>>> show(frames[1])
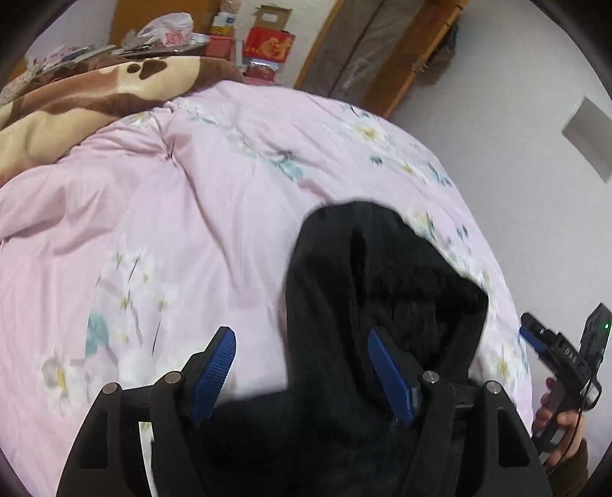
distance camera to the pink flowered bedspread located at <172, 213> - 261 mm
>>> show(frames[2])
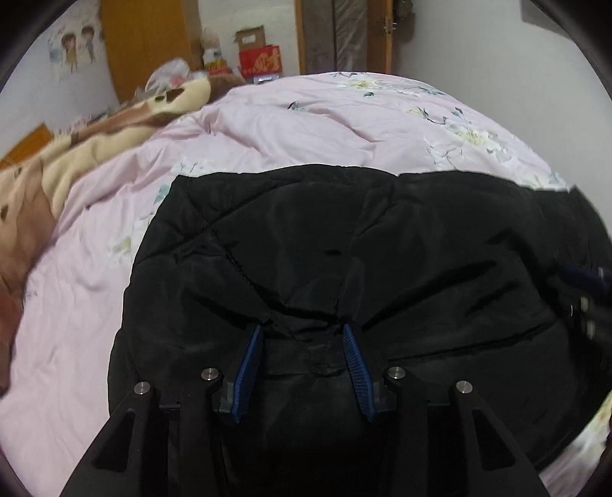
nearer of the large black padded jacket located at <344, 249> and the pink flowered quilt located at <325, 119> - The large black padded jacket
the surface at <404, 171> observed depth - 282 mm
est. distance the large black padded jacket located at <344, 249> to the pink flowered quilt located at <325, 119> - 391 mm
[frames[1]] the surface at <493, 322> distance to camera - 347 mm
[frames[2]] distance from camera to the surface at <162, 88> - 1005 mm
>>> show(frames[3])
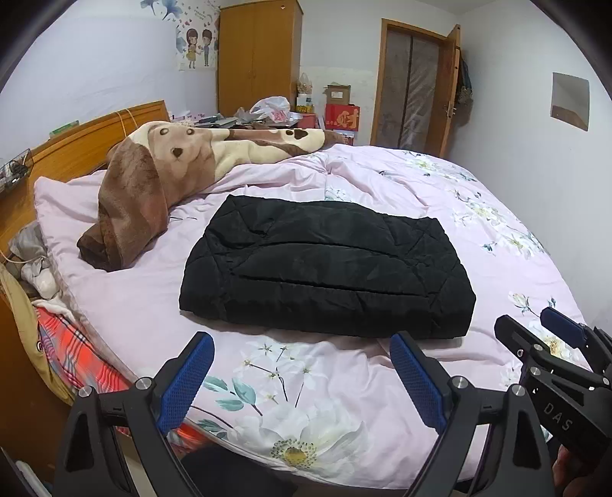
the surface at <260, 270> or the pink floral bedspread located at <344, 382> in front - The pink floral bedspread located at <344, 382>
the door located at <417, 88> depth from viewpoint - 1865 mm
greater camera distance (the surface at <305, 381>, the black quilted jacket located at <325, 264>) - The black quilted jacket located at <325, 264>
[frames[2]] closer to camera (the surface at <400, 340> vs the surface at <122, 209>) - The surface at <400, 340>
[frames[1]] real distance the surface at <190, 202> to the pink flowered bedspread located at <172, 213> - 32 mm
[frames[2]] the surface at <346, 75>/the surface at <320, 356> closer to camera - The surface at <320, 356>
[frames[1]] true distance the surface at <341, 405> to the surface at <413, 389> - 147 mm
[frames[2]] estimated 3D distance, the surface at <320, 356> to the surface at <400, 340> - 37 mm
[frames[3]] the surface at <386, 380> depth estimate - 260 mm
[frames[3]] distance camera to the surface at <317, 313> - 287 mm
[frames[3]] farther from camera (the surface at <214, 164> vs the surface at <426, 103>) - The surface at <426, 103>
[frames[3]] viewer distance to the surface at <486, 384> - 239 mm
